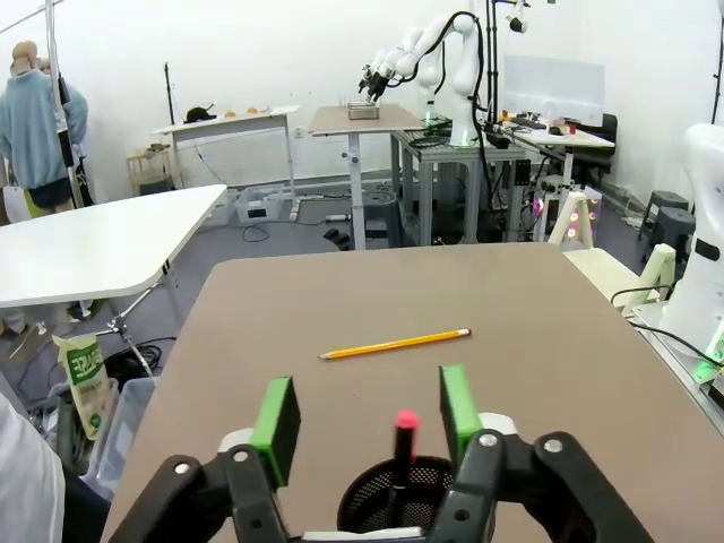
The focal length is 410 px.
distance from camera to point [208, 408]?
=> 38.7 centimetres
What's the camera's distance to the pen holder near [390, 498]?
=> 23.0 centimetres
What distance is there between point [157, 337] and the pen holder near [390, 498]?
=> 210.2 centimetres
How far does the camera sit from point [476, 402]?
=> 38.6 centimetres
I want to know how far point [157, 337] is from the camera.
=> 199.9 centimetres
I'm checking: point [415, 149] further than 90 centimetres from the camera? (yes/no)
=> yes
